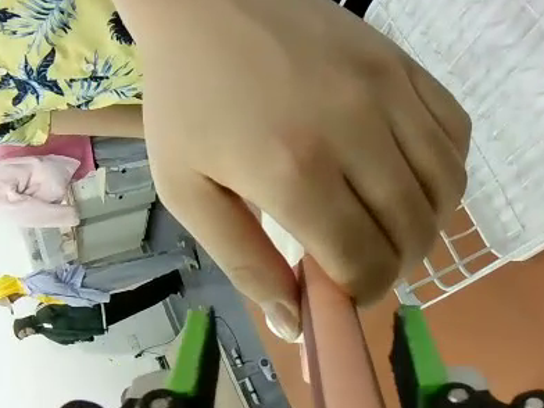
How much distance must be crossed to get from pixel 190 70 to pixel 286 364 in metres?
0.900

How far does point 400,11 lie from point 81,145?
2.564 meters

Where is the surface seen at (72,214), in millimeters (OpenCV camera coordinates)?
(-1144, 60, 2734)

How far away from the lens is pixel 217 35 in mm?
175

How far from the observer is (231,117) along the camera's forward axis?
0.568 feet

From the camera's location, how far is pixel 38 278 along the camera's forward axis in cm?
427.1

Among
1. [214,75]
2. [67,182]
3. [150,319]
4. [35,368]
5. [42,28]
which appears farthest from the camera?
[150,319]

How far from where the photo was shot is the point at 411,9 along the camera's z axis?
1.625 feet

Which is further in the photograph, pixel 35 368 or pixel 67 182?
pixel 35 368

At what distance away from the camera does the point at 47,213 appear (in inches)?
103.19

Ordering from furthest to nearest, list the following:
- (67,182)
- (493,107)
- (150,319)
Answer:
(150,319) > (67,182) > (493,107)

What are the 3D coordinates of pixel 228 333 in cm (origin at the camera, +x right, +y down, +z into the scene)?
(-39.1, 112.3, 426.5)

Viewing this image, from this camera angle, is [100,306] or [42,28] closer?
[42,28]

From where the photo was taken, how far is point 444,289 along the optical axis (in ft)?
1.724

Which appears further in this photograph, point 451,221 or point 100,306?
point 100,306

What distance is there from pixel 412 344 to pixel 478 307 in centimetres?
43.4

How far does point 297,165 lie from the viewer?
0.542 ft

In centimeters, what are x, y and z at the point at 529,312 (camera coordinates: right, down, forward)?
(25.3, 10.9, 44.4)

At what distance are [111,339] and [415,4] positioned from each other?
5.370 m

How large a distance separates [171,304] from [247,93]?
5.698 m

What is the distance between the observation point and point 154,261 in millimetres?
4622

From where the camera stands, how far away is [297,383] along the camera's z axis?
964 millimetres

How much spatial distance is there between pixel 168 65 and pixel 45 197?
268.9 centimetres
